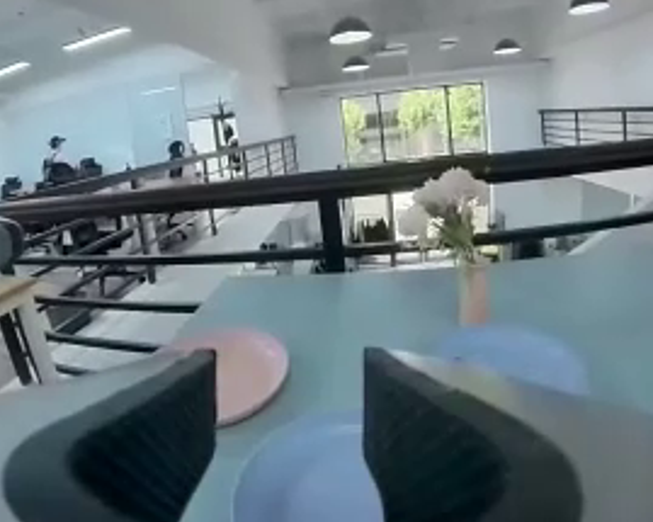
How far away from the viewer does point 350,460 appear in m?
0.44

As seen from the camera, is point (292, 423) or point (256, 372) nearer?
point (292, 423)

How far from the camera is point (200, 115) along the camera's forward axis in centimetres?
500.9

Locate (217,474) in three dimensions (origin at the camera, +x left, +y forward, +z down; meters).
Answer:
(0.129, 0.436, 0.274)

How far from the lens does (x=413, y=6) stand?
527.2cm

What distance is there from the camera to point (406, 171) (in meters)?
0.96

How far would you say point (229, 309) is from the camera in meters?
0.85

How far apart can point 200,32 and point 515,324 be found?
4.03m

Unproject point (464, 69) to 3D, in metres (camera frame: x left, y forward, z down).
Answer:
(-2.548, 5.728, -3.279)

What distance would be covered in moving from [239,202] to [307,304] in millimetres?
386

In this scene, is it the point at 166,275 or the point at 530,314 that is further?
the point at 166,275

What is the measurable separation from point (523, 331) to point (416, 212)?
272 mm

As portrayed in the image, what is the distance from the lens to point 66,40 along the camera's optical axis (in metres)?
3.91

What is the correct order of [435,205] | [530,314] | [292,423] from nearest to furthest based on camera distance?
[292,423] < [435,205] < [530,314]

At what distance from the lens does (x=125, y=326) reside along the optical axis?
2132mm

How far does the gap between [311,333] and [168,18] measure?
10.865ft

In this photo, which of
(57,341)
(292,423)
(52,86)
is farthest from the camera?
(52,86)

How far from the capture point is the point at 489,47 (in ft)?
18.23

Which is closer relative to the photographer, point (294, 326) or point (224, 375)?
point (224, 375)

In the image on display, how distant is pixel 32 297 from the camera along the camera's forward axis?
3.669 feet

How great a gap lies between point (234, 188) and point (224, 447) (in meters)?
0.73

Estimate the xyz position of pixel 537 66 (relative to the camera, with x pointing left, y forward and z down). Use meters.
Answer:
(-3.940, 5.572, -3.296)

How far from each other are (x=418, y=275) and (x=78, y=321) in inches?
85.39
